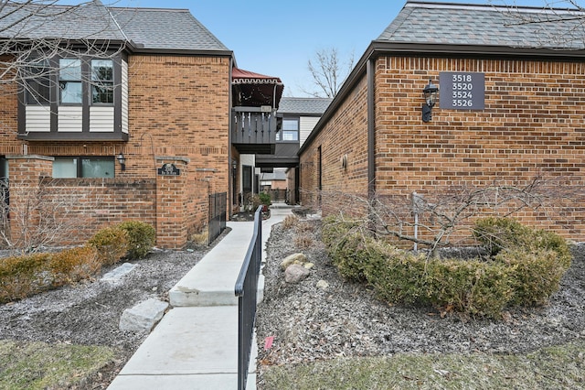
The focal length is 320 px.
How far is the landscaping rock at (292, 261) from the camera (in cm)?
471.5
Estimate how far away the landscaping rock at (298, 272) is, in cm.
413.7
